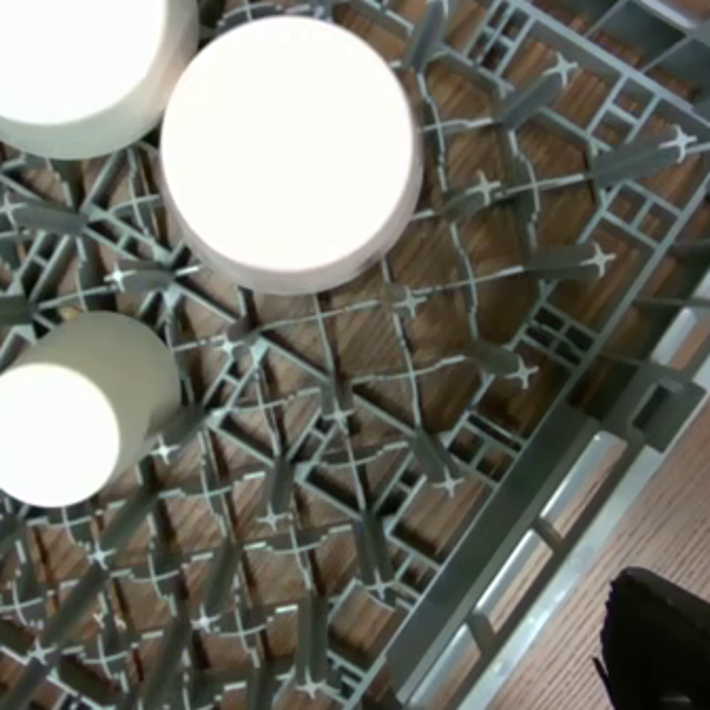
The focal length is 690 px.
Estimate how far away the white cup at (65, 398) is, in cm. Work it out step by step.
Physical size ≈ 6.0 cm
Opposite edges: (24, 353), (128, 467)
Apparent size = √((128 − 24)² + (467 − 353)²) = 154 px
Distance = focal length × physical size ÷ apparent size = 690 × 6.0 ÷ 154 = 26.9 cm
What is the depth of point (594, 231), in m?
0.344
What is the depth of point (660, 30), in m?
0.294
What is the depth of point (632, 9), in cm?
28.9
